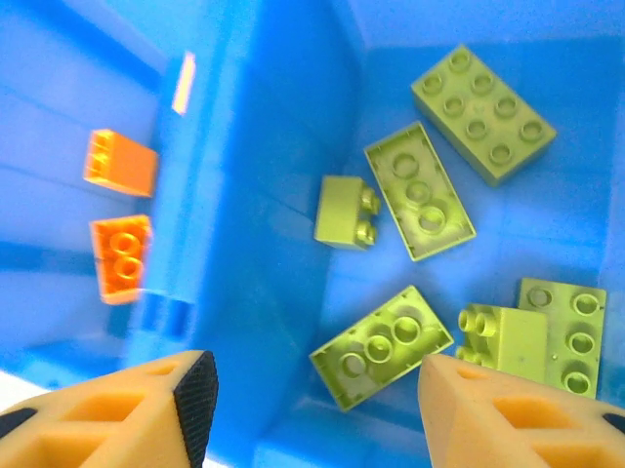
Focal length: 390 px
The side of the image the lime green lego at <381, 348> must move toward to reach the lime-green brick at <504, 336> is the right.
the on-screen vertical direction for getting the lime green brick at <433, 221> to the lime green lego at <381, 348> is down
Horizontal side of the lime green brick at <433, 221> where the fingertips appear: left
